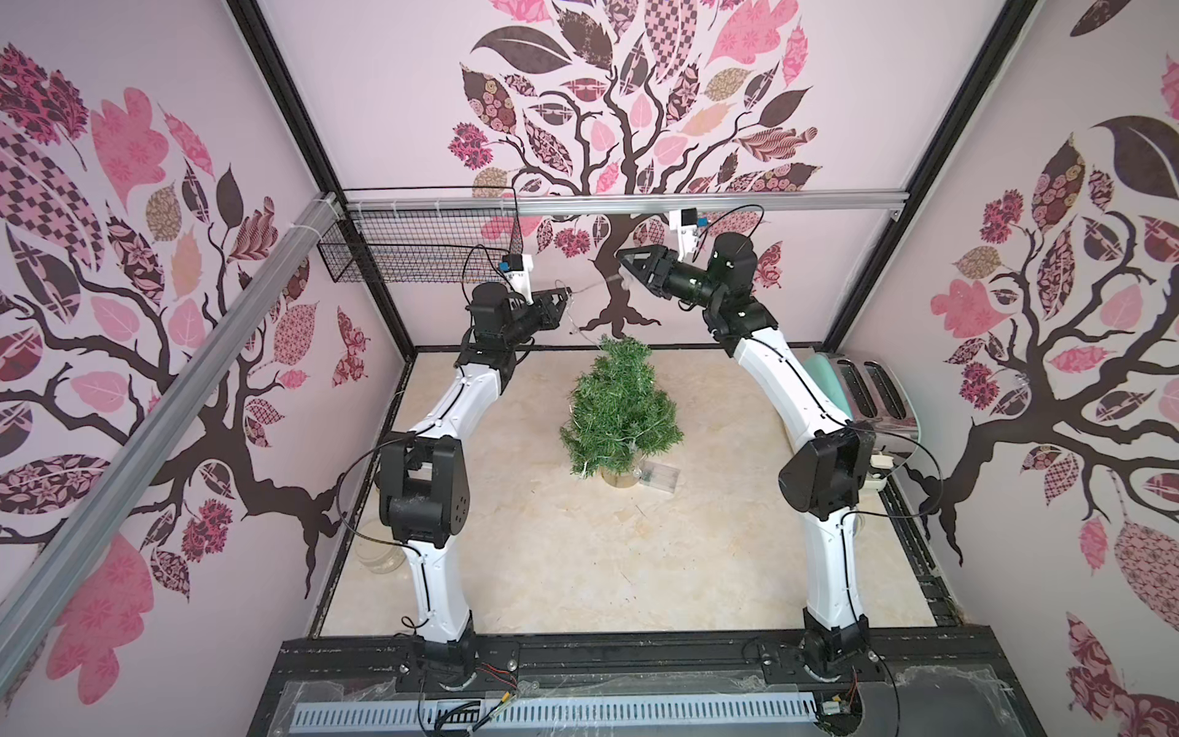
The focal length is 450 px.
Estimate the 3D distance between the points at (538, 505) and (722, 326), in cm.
54.4
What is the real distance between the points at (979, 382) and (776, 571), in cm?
50.3
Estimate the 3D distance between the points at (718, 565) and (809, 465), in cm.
39.1
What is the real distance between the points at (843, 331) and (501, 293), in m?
0.964
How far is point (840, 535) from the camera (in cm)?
60.8
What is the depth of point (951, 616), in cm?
82.5
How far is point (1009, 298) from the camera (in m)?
0.739
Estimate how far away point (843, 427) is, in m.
0.564
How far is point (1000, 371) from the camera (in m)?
0.757
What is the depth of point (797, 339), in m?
1.276
